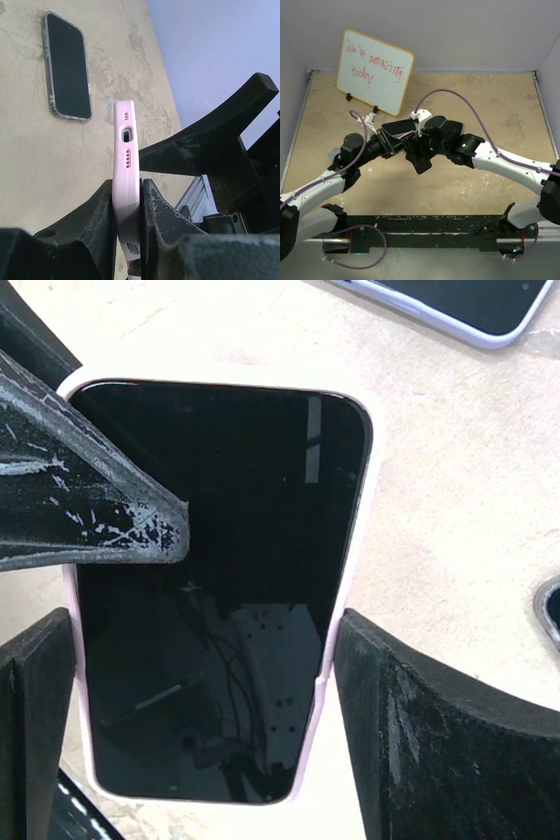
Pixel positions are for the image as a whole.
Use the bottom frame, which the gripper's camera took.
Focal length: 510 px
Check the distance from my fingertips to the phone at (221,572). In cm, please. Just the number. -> 2.6
